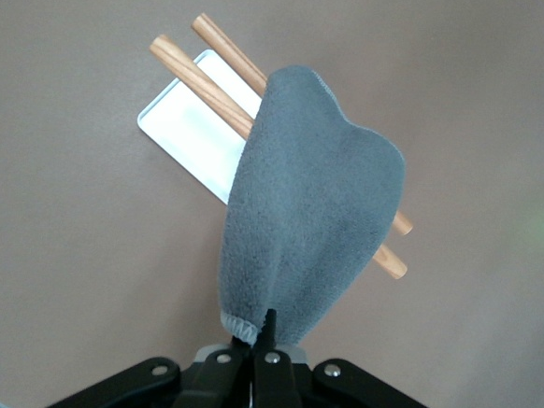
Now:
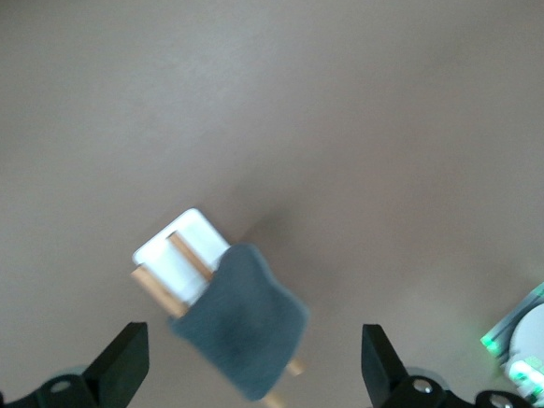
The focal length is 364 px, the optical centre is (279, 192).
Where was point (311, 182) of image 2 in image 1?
[354, 15]
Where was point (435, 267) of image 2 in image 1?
[513, 119]
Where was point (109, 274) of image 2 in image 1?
[105, 154]
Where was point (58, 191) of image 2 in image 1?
[12, 34]
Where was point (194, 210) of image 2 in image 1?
[214, 53]
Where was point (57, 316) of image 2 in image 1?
[32, 226]
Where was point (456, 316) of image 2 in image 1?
out of view
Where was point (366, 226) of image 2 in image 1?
[428, 70]
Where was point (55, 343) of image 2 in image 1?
[34, 270]
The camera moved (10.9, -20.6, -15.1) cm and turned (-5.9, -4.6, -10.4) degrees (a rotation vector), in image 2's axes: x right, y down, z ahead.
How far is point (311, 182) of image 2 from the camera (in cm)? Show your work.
In image 1: (354, 15)
Lens distortion: small
Without the rotation = (354, 15) rotated by (5.9, 4.6, 10.4) degrees = (427, -18)
Shift in y = -18 - 182 = -200 px
Pixels from centre = -18 - 192 = -210 px
Depth = (focal length * move down - pixels from centre * move ahead) / shift = (364 * (-20.6) - (-210) * (-15.1)) / (-200) = (-7498.4 - 3171) / (-200) = -10669.4 / (-200) = 53.3 cm
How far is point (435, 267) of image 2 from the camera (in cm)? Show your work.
In image 1: (513, 119)
Lens distortion: small
Without the rotation = (513, 119) rotated by (5.9, 4.6, 10.4) degrees = (576, 124)
Shift in y = 124 - 267 = -143 px
Pixels from centre = 124 - 192 = -68 px
Depth = (focal length * move down - pixels from centre * move ahead) / shift = (364 * (-20.6) - (-68) * (-15.1)) / (-143) = (-7498.4 - 1026.8) / (-143) = -8525.2 / (-143) = 59.6 cm
